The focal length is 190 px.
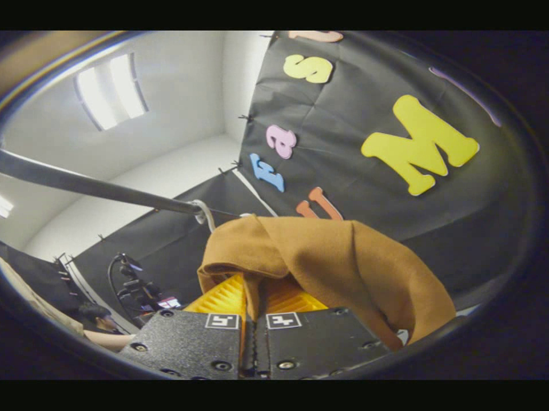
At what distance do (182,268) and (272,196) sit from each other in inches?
40.95

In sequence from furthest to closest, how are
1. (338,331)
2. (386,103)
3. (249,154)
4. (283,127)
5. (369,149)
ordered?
(249,154) > (283,127) > (369,149) > (386,103) > (338,331)

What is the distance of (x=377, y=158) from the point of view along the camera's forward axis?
1.791 feet

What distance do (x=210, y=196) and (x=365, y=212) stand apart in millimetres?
1013

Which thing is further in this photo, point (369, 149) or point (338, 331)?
point (369, 149)

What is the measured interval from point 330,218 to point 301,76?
2.578 ft

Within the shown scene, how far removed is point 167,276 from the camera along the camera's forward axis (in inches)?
48.88

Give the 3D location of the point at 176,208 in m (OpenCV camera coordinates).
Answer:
(-0.137, 0.004, 0.230)

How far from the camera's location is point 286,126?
2.549 ft

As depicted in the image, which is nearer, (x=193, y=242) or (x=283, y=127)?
(x=283, y=127)

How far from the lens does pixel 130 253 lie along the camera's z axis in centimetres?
114.6

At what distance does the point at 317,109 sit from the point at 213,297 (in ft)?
2.398

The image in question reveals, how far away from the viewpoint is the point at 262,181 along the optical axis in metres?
1.244

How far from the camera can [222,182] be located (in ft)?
4.269

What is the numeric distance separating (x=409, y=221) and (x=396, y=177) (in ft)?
0.674

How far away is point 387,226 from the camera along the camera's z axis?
664mm

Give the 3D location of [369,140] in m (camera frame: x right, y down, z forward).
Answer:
(0.330, -0.251, 0.527)

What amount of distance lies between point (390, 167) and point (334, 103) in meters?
0.317

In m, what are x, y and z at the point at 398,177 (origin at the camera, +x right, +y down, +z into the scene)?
(0.433, -0.112, 0.518)

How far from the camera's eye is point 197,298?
1.199m

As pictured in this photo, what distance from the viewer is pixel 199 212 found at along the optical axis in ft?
0.896

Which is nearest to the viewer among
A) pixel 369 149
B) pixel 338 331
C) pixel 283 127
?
pixel 338 331

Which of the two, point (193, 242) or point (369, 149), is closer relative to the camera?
point (369, 149)
